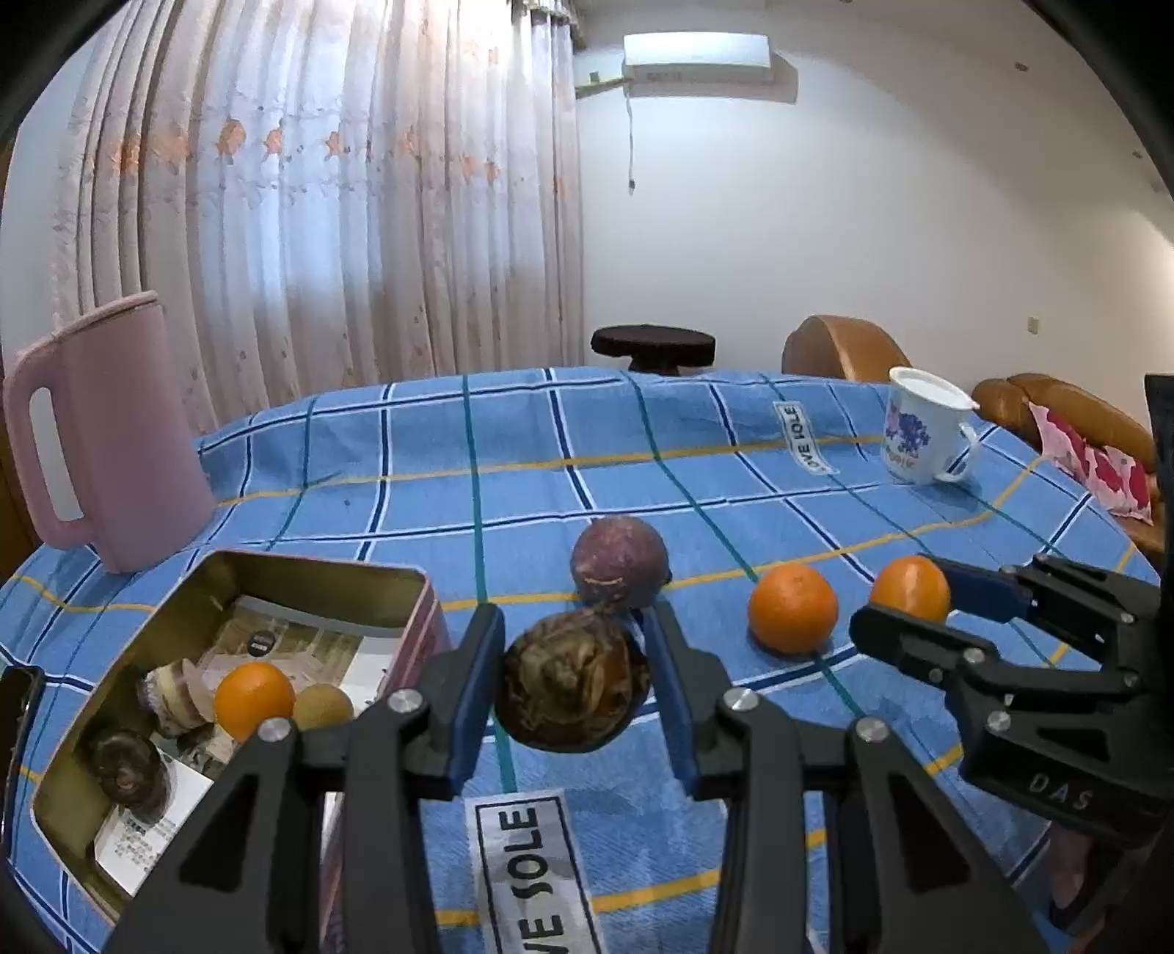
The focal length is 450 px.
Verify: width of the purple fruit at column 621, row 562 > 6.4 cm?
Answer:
no
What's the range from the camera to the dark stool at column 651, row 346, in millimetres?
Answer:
1940 mm
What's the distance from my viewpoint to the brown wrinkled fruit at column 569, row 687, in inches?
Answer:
4.0 in
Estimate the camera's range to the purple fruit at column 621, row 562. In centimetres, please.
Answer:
20.8 cm
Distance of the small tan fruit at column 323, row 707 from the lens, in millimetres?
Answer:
146 mm
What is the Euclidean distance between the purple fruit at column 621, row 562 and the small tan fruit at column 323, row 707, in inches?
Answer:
5.8 in
